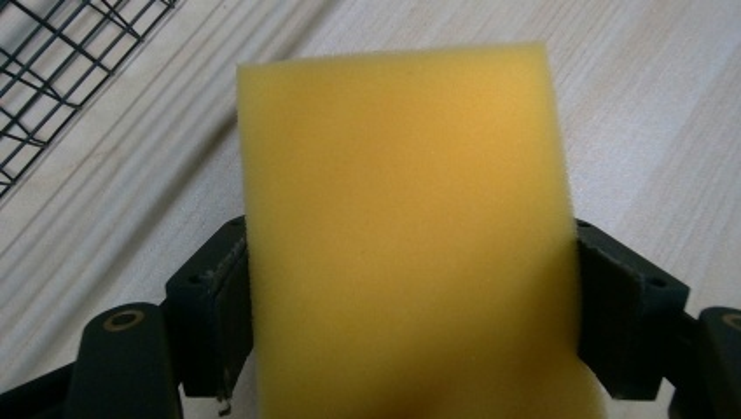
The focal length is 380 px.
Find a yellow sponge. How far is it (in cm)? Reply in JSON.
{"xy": [409, 227], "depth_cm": 7.9}
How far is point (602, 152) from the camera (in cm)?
11.6
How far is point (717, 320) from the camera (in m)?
0.061
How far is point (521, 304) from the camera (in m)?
0.079
